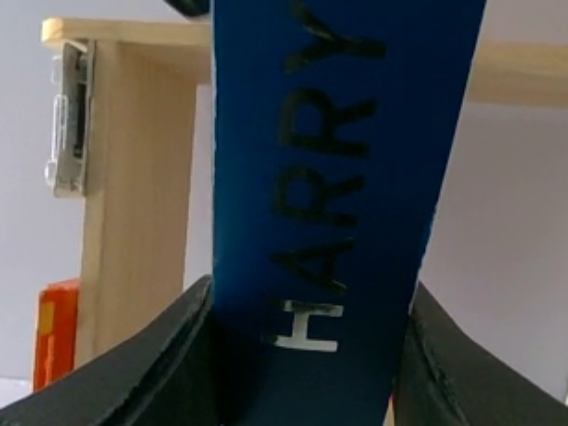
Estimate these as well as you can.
> How much greater is the camera distance to point (x=557, y=343) than to point (x=530, y=425) in cm? Round it. Just the number.
74
> What depth does the camera see point (x=511, y=95) at in cm? Round it. Just the number.
57
> Tell me whether point (x=567, y=275) is closer to the camera than point (x=43, y=304). Write 1 for yes and 0 for no.
0
> What's the distance to point (x=10, y=125) from the camera position in cm? Round it. Just the number.
78
> Estimate how far from the lens point (x=530, y=352) is. Report lengths in cm. Round it. Just the number.
83
